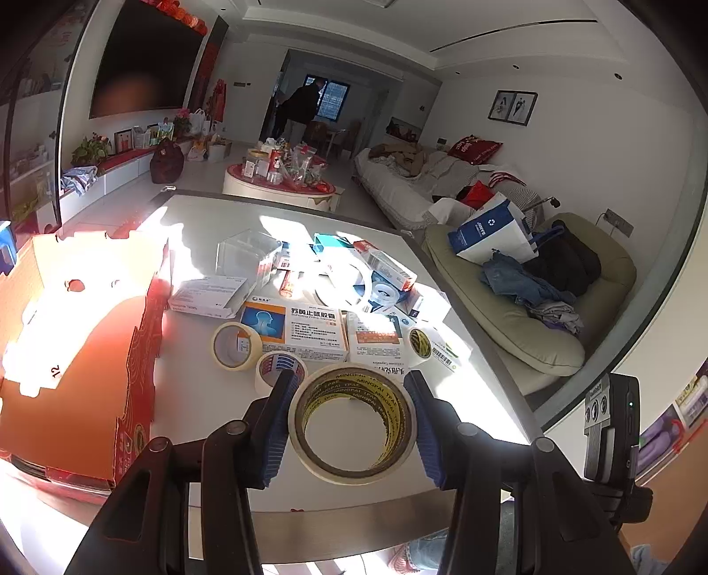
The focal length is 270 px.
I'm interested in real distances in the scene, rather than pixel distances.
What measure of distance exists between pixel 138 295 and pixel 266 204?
1.456 feet

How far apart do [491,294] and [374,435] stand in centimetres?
80.3

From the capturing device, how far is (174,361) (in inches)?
9.35

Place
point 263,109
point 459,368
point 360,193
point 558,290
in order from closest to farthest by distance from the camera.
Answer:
point 459,368 < point 558,290 < point 360,193 < point 263,109

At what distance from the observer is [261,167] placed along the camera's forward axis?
1359mm

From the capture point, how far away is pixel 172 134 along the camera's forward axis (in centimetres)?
205.7

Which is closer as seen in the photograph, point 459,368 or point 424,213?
point 459,368

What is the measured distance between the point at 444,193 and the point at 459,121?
1.469m

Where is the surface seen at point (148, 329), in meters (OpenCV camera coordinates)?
(-0.180, 0.022, 0.195)

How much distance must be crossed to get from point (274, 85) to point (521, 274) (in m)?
5.029

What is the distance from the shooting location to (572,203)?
1.333 metres

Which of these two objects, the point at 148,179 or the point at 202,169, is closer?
the point at 148,179

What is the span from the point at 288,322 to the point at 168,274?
169 millimetres

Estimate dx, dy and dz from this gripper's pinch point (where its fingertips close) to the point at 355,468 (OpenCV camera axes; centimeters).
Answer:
(0.5, 11.9, 9.1)

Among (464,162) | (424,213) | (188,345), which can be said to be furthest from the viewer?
(464,162)

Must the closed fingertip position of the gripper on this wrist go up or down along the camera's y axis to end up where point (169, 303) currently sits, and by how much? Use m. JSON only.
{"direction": "up", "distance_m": 0.036}

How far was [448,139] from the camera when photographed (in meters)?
2.940

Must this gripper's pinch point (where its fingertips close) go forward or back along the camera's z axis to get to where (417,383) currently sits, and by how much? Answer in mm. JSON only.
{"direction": "back", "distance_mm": 33}

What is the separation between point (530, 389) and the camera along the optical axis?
29.75 inches

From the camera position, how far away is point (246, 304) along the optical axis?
30.4 cm

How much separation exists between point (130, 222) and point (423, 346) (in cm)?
58.0

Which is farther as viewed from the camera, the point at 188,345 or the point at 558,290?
the point at 558,290

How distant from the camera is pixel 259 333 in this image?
0.276 metres

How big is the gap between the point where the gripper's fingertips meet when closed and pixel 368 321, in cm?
20.7

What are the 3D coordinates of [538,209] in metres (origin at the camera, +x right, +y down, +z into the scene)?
(1.387, -0.703, 1.551)

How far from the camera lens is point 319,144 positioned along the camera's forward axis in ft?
16.478

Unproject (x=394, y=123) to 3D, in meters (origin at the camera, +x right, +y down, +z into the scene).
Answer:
(0.829, -3.379, 4.194)
